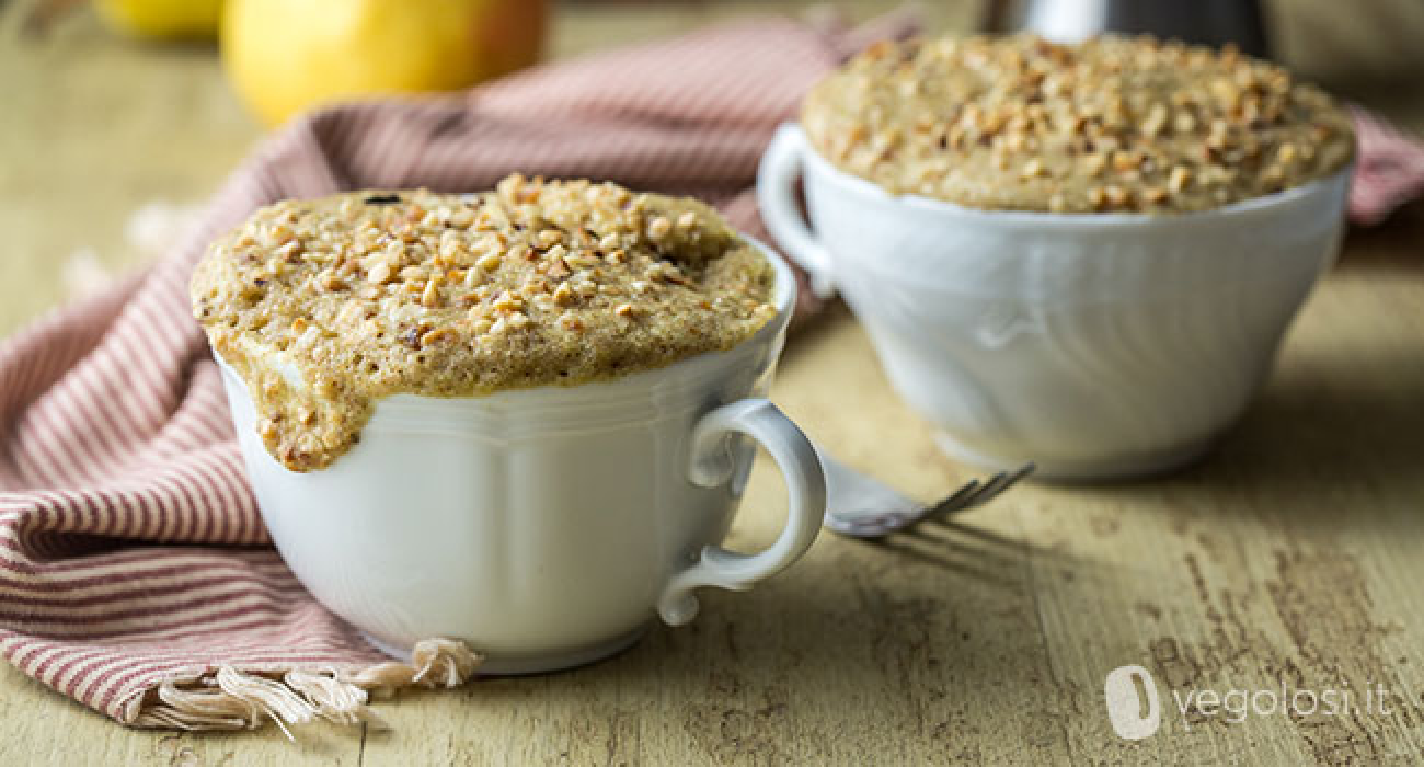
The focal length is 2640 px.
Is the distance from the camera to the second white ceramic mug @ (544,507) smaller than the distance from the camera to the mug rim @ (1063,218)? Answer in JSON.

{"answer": true}

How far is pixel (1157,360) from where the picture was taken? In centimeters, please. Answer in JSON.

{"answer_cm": 51.1}

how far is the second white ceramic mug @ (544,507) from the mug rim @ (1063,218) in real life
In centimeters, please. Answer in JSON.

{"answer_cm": 12.4}

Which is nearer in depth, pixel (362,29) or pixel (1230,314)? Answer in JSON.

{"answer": "pixel (1230,314)"}

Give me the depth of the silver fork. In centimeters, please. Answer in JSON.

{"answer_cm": 50.8}

